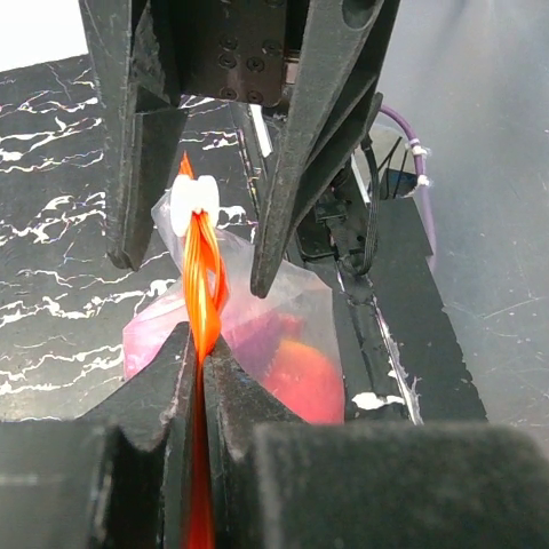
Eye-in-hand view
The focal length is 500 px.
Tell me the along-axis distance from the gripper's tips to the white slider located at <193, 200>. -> 0.016 metres more.
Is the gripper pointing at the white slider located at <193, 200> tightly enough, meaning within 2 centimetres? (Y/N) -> N
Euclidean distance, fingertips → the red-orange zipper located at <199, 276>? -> 0.032 metres, roughly.
